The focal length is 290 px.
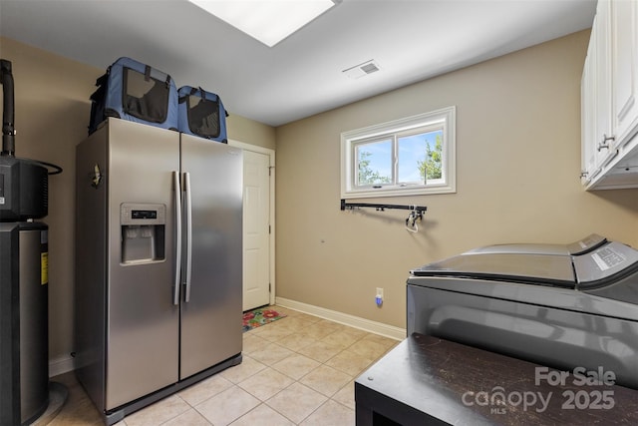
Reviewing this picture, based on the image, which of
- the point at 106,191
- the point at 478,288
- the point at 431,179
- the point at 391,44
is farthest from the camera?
the point at 431,179

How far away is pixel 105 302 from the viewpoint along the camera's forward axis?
5.48 ft

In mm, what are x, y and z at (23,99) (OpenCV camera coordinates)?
(-2136, -821, 2066)

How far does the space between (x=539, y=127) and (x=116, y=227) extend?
2917 mm

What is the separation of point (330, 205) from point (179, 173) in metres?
1.77

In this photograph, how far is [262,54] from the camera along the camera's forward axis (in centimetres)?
220

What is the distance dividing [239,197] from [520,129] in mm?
2227

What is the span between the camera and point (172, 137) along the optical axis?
6.39 ft

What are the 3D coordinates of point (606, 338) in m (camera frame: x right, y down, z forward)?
(0.76, 0.33, 0.75)

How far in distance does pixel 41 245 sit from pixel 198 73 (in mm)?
1713

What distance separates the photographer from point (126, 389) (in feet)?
5.61

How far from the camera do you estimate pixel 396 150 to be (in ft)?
9.65

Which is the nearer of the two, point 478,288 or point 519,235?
point 478,288

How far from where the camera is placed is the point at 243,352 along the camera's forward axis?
2.55 m

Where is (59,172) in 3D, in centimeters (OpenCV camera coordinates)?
(-189, -30, 208)

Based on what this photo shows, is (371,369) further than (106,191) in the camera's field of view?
No

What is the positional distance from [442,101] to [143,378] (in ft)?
10.1

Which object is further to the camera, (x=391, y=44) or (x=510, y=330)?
(x=391, y=44)

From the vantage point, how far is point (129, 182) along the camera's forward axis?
5.72ft

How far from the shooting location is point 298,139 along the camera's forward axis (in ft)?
12.0

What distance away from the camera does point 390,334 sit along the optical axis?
2834 mm

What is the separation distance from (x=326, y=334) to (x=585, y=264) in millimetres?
2334

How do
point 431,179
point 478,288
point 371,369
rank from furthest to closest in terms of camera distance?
1. point 431,179
2. point 478,288
3. point 371,369
